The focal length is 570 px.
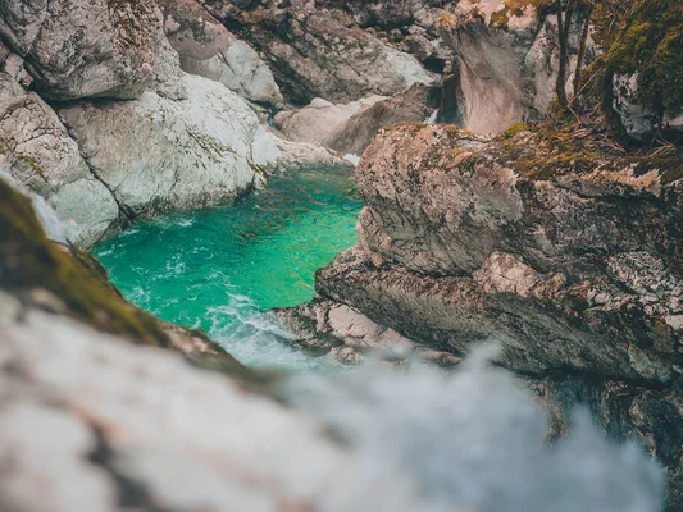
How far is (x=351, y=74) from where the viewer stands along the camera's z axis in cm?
2834

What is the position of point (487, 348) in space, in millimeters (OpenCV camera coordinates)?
(2214, 1408, 8556)

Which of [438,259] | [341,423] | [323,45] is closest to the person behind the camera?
[341,423]

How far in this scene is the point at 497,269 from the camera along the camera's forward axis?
25.4 feet

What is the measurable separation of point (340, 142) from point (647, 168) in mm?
19498

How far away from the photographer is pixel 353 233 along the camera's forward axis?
57.7ft

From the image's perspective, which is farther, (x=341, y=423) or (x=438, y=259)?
(x=438, y=259)

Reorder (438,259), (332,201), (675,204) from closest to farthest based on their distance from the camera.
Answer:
(675,204) → (438,259) → (332,201)

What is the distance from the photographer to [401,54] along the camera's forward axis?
28658 mm

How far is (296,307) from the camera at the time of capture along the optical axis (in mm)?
11416

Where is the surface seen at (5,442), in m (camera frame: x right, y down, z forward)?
(-1.11, 0.61, 1.88)

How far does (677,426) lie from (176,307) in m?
9.86

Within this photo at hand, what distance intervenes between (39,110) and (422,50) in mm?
20845

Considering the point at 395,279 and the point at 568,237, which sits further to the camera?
the point at 395,279

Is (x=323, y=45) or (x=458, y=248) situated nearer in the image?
(x=458, y=248)

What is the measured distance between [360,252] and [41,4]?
912 centimetres

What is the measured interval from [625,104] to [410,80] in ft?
75.2

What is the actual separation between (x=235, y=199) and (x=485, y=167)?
1249 cm

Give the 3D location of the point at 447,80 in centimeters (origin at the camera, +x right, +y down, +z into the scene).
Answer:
(433, -717, 2299)

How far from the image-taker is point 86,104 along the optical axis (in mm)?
14944

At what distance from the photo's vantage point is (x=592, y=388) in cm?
737

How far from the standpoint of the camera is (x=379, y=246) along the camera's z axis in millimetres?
9767

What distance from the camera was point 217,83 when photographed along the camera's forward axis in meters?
21.4
